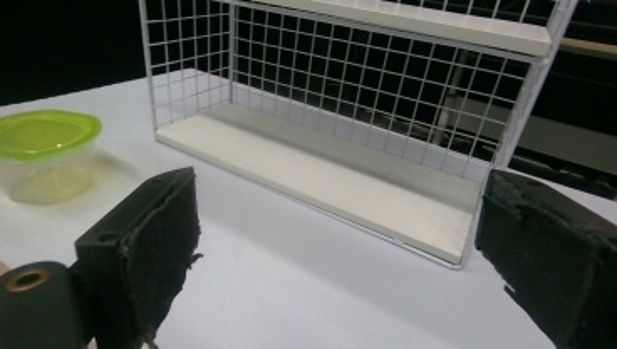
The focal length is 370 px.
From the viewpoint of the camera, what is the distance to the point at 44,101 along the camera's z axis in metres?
0.544

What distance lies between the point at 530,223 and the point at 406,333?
21.8 centimetres

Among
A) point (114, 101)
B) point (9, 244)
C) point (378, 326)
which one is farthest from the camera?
point (114, 101)

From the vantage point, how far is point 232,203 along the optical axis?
37.8 cm

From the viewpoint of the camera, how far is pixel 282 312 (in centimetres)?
27.1

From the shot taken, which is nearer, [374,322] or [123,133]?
[374,322]

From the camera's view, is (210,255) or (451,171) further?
(451,171)

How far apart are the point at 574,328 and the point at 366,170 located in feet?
1.240

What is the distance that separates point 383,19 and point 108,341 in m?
0.275

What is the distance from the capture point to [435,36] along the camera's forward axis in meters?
0.266

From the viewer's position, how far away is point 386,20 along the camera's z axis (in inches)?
10.90

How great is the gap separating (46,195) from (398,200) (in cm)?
35.0

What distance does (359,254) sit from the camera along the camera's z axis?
13.20 inches

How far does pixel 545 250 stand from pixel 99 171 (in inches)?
17.01

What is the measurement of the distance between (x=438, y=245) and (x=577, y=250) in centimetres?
28.3

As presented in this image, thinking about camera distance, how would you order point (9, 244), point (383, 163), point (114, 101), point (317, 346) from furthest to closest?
point (114, 101) > point (383, 163) > point (9, 244) > point (317, 346)

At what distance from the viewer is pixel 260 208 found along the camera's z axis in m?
0.376

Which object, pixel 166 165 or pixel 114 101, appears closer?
pixel 166 165

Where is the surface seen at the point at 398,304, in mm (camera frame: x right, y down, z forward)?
(71, 103, 289)

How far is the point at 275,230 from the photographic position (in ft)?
1.146

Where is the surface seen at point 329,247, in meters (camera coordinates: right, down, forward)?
(0.019, 0.067, 0.338)

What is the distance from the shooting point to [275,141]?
48.2 cm

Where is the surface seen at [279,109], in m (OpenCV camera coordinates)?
(-0.048, -0.106, 0.594)
